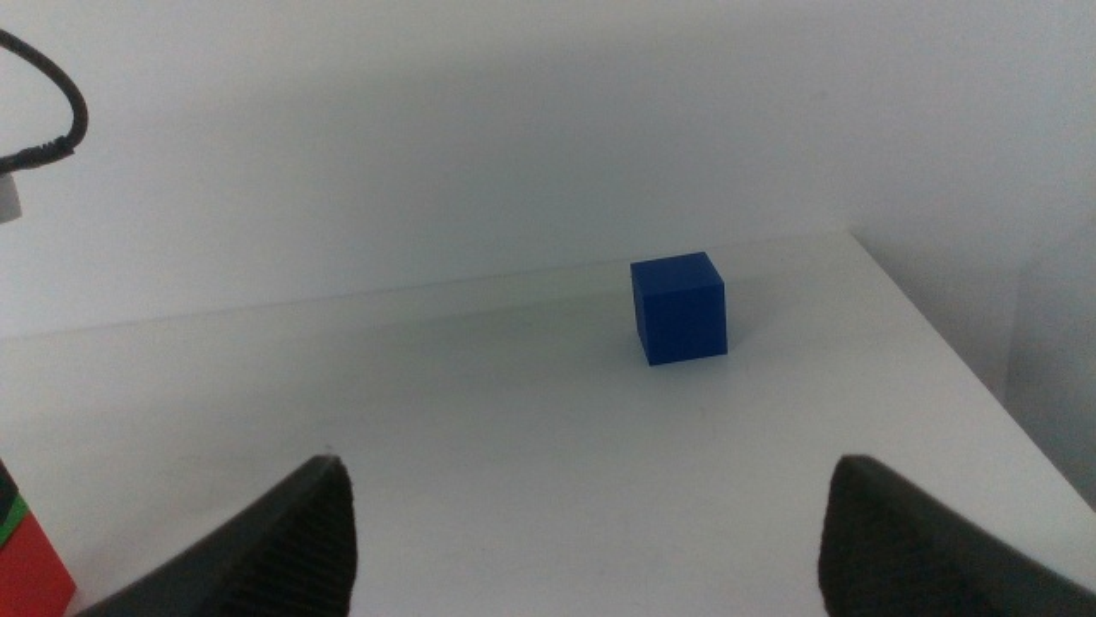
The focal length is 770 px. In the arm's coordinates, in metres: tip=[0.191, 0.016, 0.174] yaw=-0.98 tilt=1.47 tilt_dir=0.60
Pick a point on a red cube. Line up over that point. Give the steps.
Red cube: at (26, 557)
Spot straight below the gripper: below the picture
Gap right in the picture: about -0.254 m
Gap up in the picture: about 0.165 m
Picture right, in the arm's axes = (cos(yaw), sin(yaw)) = (cos(-0.98), sin(-0.98)) = (0.557, -0.830)
Picture up, in the arm's axes = (-sin(yaw), cos(yaw)) = (0.830, 0.557)
Move = gap right * picture right + gap up * picture up = -0.254 * (0.557, -0.830) + 0.165 * (0.830, 0.557) = (-0.005, 0.303) m
New position = tip + move = (0.191, 0.016) + (-0.005, 0.303) = (0.186, 0.319) m
Distance to move = sqrt((-0.005)^2 + 0.303^2) = 0.303 m
Lined up before moving (within 0.02 m)? 0.303 >= 0.02, so no
